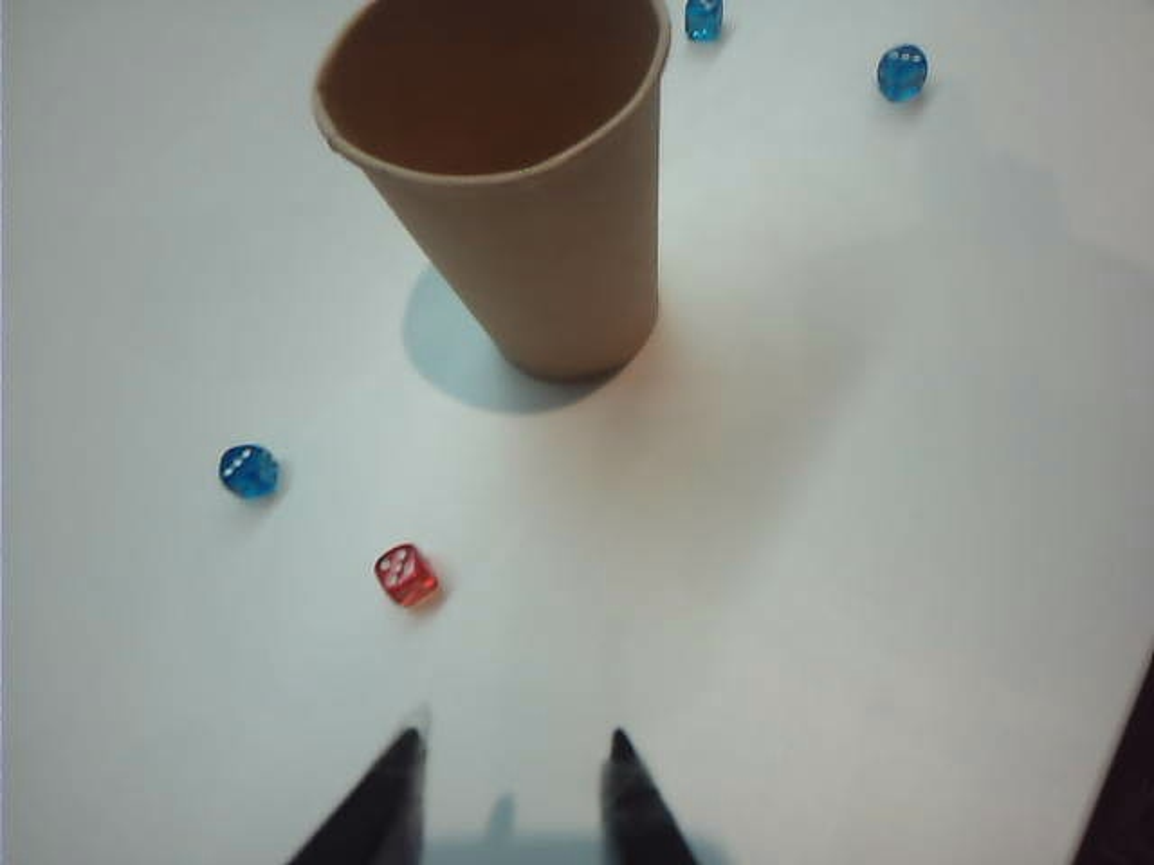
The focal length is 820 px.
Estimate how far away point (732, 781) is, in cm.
18.5
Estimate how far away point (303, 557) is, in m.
0.230
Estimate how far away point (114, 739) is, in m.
0.216
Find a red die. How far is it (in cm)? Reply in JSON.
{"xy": [404, 577], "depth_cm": 21.0}
